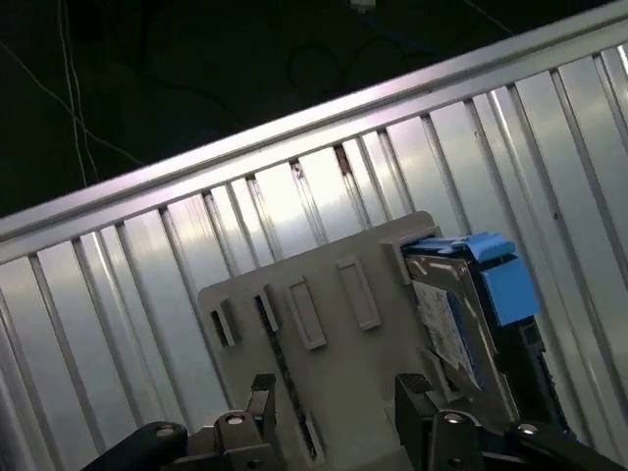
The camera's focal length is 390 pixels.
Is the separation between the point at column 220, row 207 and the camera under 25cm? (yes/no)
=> no
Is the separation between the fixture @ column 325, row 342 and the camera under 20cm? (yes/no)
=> no
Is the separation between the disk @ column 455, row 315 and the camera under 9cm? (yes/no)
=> no
